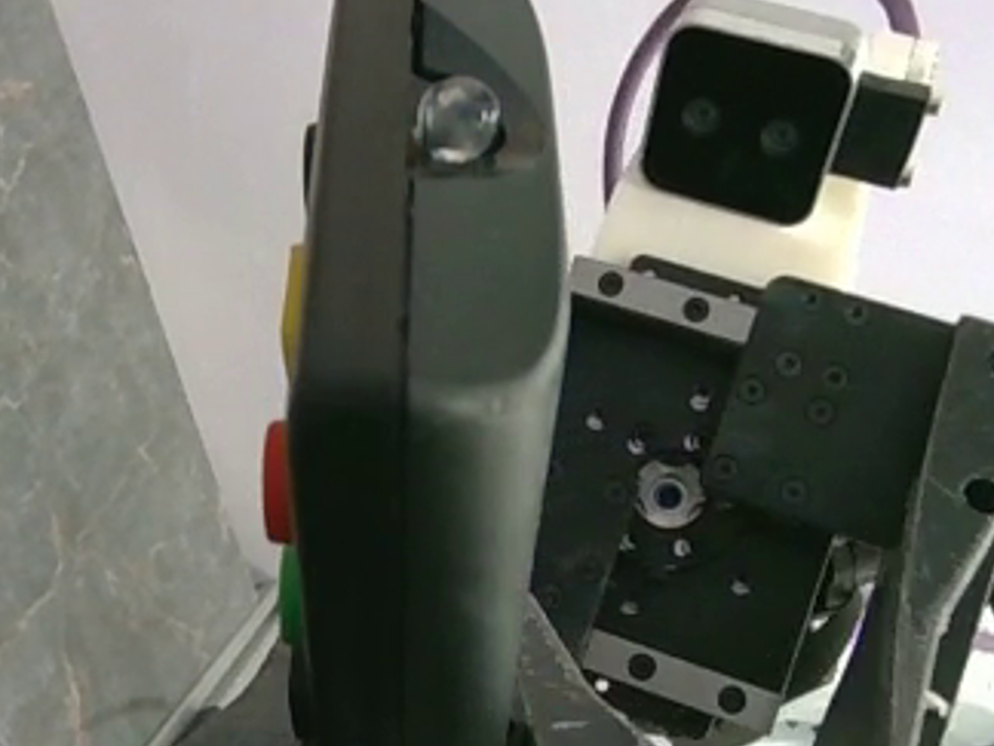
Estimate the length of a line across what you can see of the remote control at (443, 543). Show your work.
True span ≈ 1.3 cm
Edges: (298, 529), (530, 552)
Span in pixels = √((530 − 298)² + (552 − 529)²) = 233 px
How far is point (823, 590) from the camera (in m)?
0.271
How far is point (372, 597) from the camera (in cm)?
6.5
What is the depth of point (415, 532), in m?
0.061
